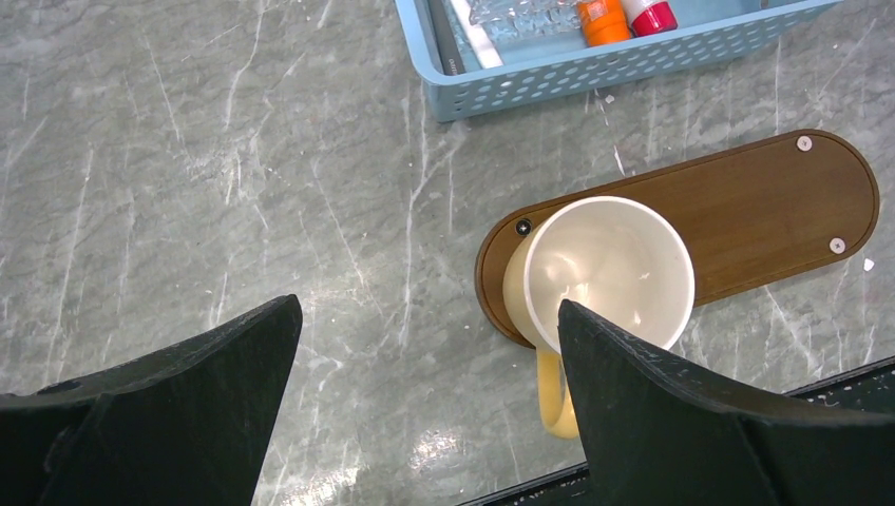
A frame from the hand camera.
Moving straight along its axis, the tool tip reaches the level of the yellow mug located at <601, 257> after 9.5 cm.
The red cap located at <657, 20> lies at roughly 33.1 cm from the camera.
To center on the red cap located at <657, 20>, the arm must translate right.
Measured sideways from the fingers, the position of the yellow mug located at <601, 257> is 10.0 cm right.
